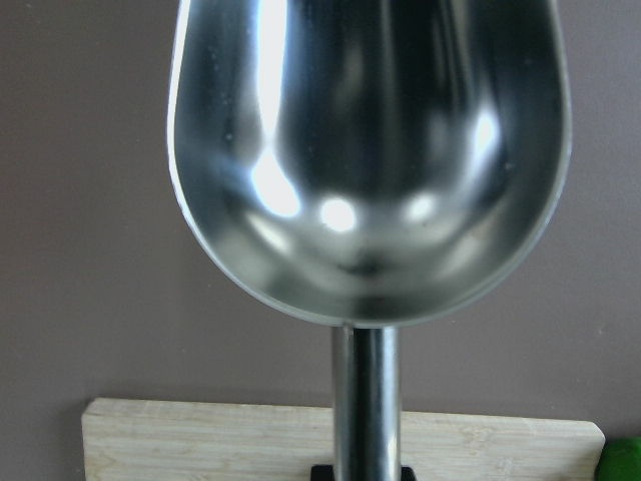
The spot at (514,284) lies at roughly 28.4 cm from the camera.
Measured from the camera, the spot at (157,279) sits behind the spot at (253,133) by 15.4 cm.
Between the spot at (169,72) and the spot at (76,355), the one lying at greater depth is the spot at (76,355).
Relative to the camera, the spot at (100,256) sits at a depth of 26.9 cm.
